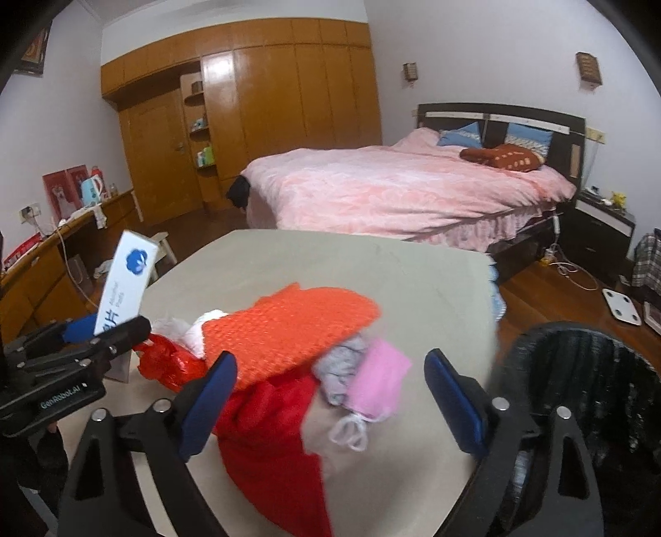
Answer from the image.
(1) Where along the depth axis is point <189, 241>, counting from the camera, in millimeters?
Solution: 2168
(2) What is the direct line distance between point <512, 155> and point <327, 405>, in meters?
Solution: 1.726
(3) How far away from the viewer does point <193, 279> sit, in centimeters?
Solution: 41.7
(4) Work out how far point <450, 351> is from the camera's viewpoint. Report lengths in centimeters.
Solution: 23.0
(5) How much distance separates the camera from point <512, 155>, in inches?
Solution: 44.9
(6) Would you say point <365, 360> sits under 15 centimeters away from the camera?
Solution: nope
